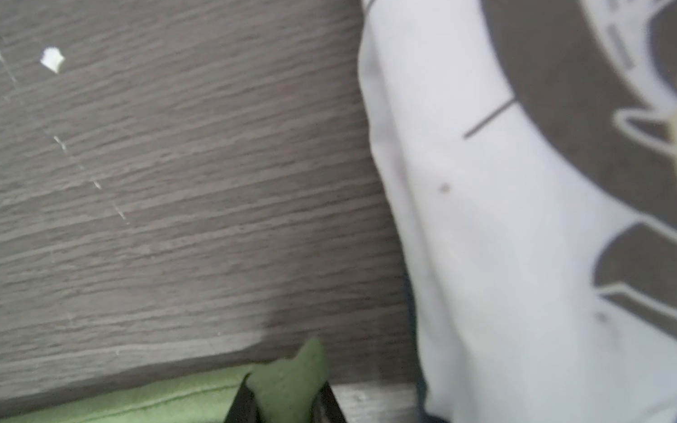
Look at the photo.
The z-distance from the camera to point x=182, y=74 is 8cm.
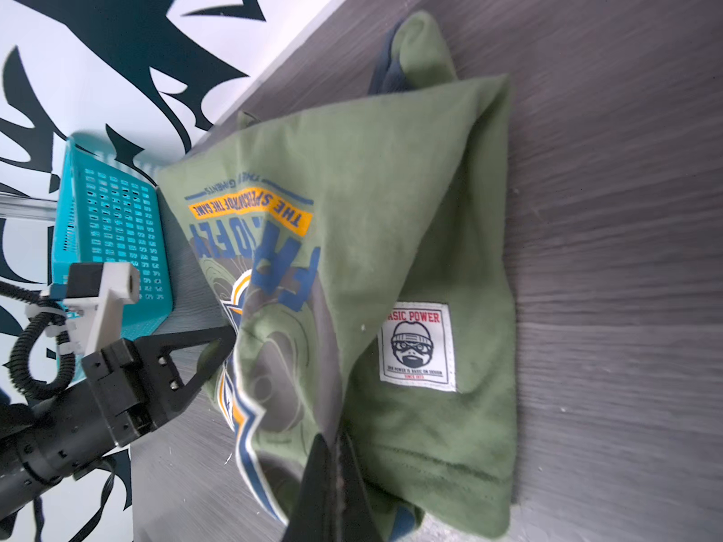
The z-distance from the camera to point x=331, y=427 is 9cm.
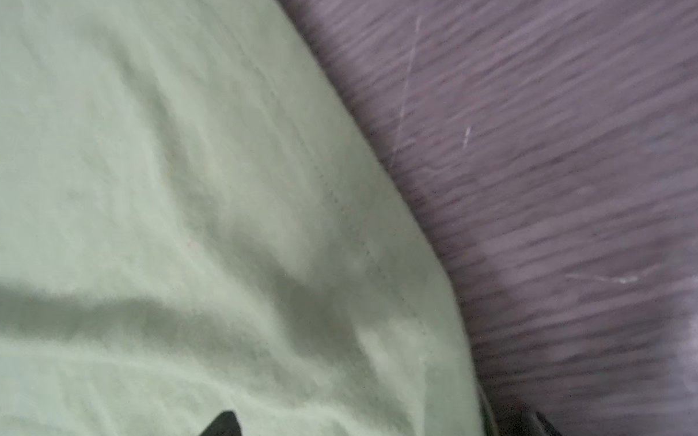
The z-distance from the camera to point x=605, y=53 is 6cm.
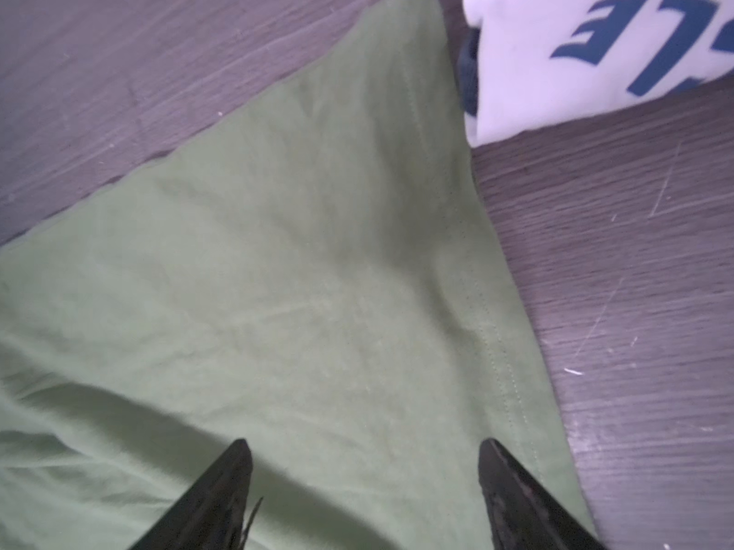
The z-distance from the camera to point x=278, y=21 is 16cm.
